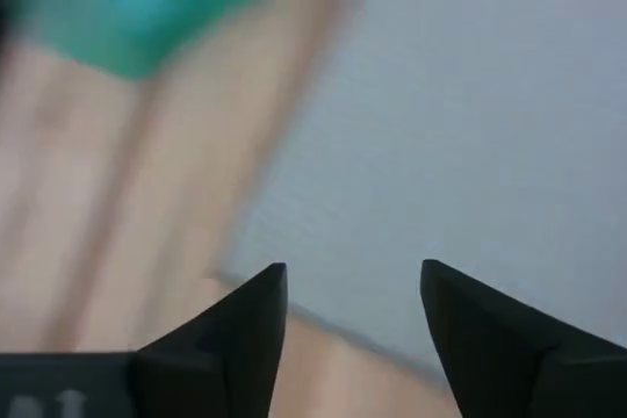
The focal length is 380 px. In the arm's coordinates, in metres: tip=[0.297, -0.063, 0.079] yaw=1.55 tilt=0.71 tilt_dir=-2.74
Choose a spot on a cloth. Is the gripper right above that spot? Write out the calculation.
Cloth: pixel (499, 151)
Going straight down, the gripper lands at: (396, 298)
Error right in the image: about 0.057 m
Error up in the image: about 0.070 m
Image right, in the arm's axes = (cos(yaw), sin(yaw)) = (cos(1.55), sin(1.55)) = (0.021, 1.000)
Image up, in the arm's axes = (-sin(yaw), cos(yaw)) = (-1.000, 0.021)
Move = error right * image right + error up * image up = 0.057 * (0.021, 1.000) + 0.070 * (-1.000, 0.021) = (-0.069, 0.058) m
New position = tip + move = (0.297, -0.063) + (-0.069, 0.058) = (0.228, -0.005) m
Length of the move = sqrt((-0.069)^2 + 0.058^2) = 0.090 m
Lined up (within 0.02 m)? 0.090 >= 0.02, so no
